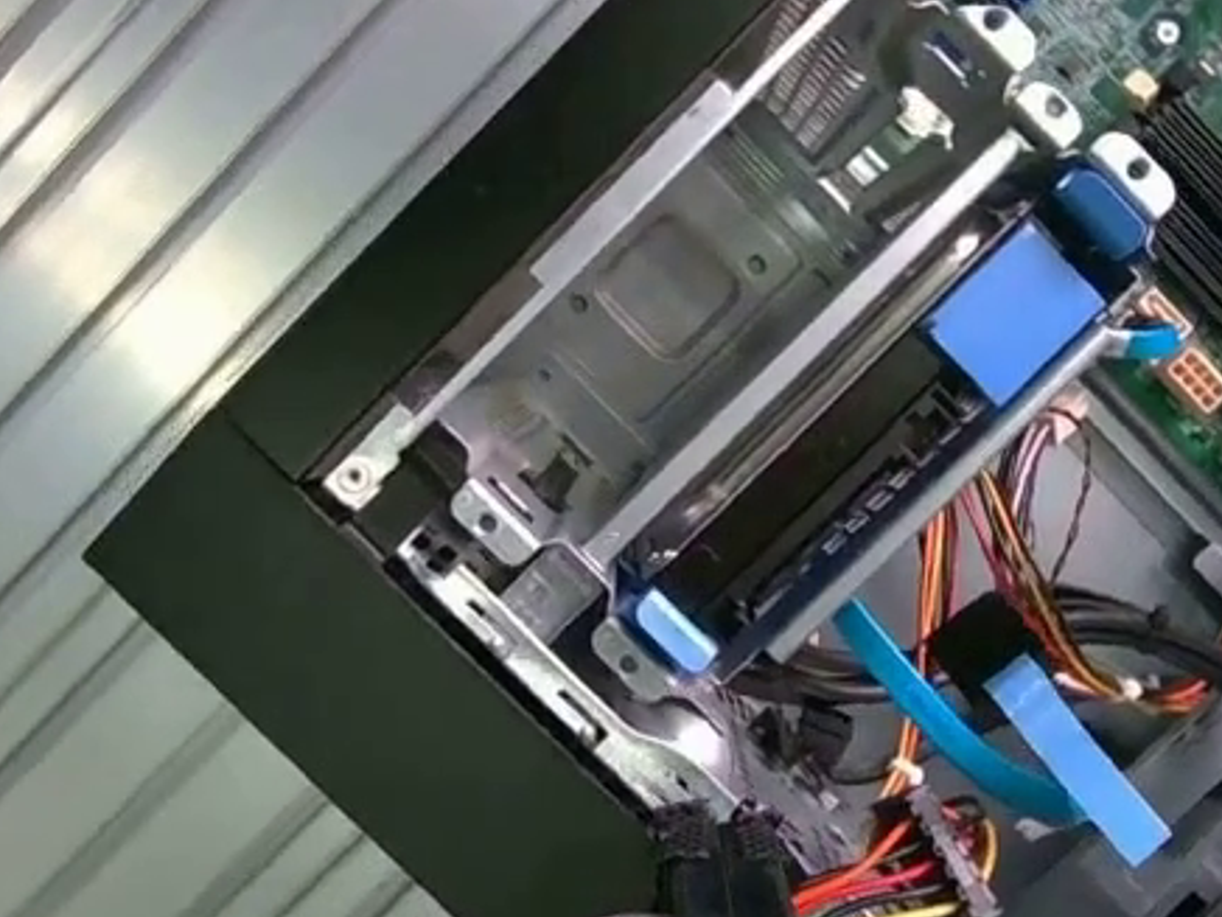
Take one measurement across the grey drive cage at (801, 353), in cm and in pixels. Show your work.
True size ~ 13.7 cm
Opposite edges: (503, 660), (1057, 91)
Size in the image = sqrt((1057 - 503)**2 + (660 - 91)**2) = 794 px
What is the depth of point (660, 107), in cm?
17.6
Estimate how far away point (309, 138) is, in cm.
34.9
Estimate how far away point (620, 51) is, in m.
0.175
